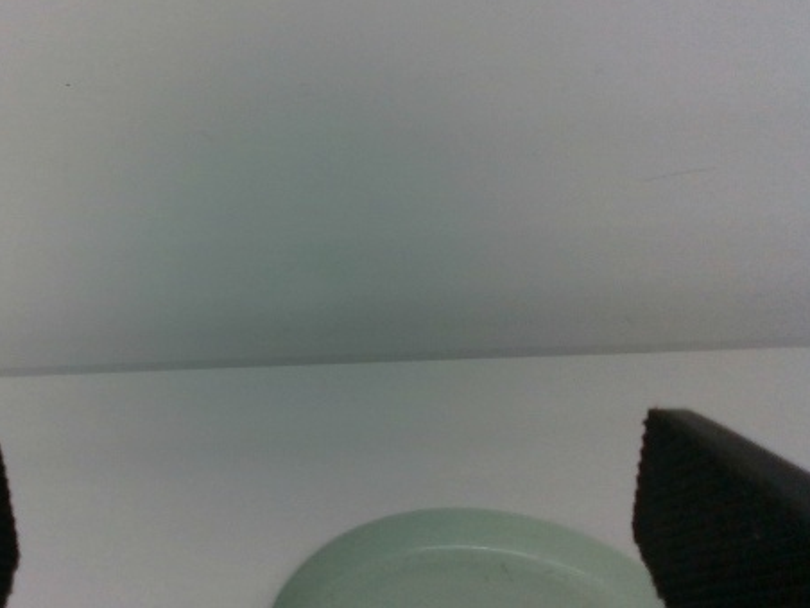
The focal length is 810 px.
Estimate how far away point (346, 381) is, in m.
0.59
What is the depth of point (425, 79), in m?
0.60
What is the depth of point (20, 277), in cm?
65.6
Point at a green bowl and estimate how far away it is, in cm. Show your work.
Pixel: (430, 556)
Opposite edges: (310, 558), (629, 558)
Apparent size = 629 − 310 = 319 px
True size ≈ 15.6 cm
Depth = focal length × true size / apparent size = 810 × 15.6 / 319 = 39.6 cm
